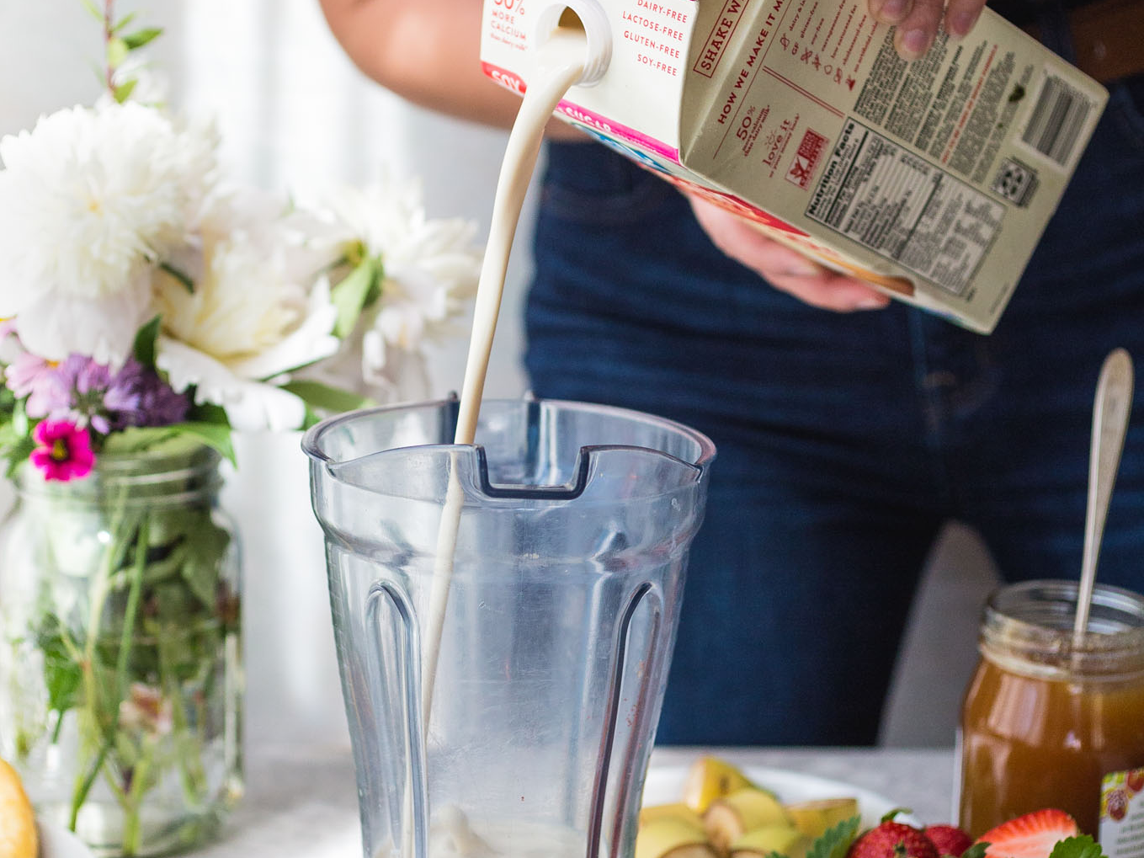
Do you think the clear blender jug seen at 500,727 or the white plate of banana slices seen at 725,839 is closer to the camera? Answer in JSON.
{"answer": "clear blender jug"}
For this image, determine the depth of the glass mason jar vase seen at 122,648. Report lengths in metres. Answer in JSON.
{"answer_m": 1.090}
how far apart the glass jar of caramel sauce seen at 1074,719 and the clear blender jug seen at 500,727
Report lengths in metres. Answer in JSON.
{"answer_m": 0.237}
